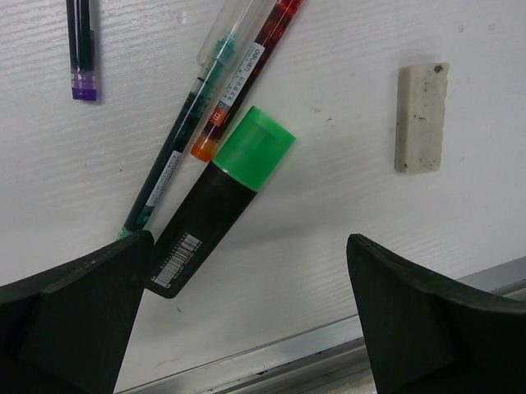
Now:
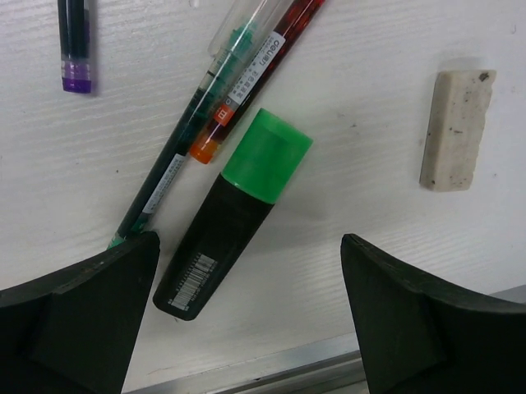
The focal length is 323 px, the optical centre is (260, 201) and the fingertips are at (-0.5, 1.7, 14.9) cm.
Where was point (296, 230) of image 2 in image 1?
[283, 217]
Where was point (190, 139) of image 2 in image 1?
[185, 136]
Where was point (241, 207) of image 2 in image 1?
[228, 191]
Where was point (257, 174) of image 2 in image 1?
[245, 163]
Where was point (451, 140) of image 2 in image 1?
[417, 126]
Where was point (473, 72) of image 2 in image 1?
[429, 65]
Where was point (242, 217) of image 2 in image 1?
[229, 200]
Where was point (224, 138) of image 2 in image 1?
[220, 137]
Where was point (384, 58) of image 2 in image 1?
[351, 59]
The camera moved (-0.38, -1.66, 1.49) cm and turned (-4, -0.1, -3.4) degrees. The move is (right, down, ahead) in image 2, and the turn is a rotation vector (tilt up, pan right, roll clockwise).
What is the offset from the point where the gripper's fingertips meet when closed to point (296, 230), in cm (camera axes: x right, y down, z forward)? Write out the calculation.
In image 1: (283, 217)
Lens distortion: small
With the camera's turn undone = (283, 217) rotated by (4, 0.1, 3.4) degrees = (283, 196)
Parallax in y = 196 − 230 = -34 px
Pixels from centre = 196 − 201 = -5 px
Depth = (focal length × move down − pixels from centre × move ahead) ÷ parallax = (323 × (-1.66) − (-5) × 1.49) ÷ (-34) = (-536.18 − (-7.45)) ÷ (-34) = -528.73 ÷ (-34) = 15.6 cm
Right of the camera = (x − centre x) × depth ÷ focal length = (296 − 260) × 15.6 ÷ 323 = 1.7 cm
Down from the camera = (y − centre y) × depth ÷ focal length = (230 − 201) × 15.6 ÷ 323 = 1.4 cm
From the fingertips = (right, down, depth) − fingertips = (1.7, 1.4, 15.6) − (-0.5, 1.7, 14.9) = (2.2, -0.3, 0.7) cm
Between the fingers? maybe
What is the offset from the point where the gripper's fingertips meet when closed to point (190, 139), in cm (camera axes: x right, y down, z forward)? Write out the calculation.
In image 1: (185, 136)
Lens distortion: small
With the camera's turn undone = (185, 136) rotated by (4, 0.1, 3.4) degrees = (189, 108)
Parallax in y = 108 − 139 = -31 px
Pixels from centre = 108 − 201 = -93 px
Depth = (focal length × move down − pixels from centre × move ahead) ÷ parallax = (323 × (-1.66) − (-93) × 1.49) ÷ (-31) = (-536.18 − (-138.57)) ÷ (-31) = -397.61 ÷ (-31) = 12.8 cm
Right of the camera = (x − centre x) × depth ÷ focal length = (190 − 260) × 12.8 ÷ 323 = -2.8 cm
Down from the camera = (y − centre y) × depth ÷ focal length = (139 − 201) × 12.8 ÷ 323 = -2.5 cm
From the fingertips = (right, down, depth) − fingertips = (-2.8, -2.5, 12.8) − (-0.5, 1.7, 14.9) = (-2.3, -4.2, -2.1) cm
Between the fingers? no
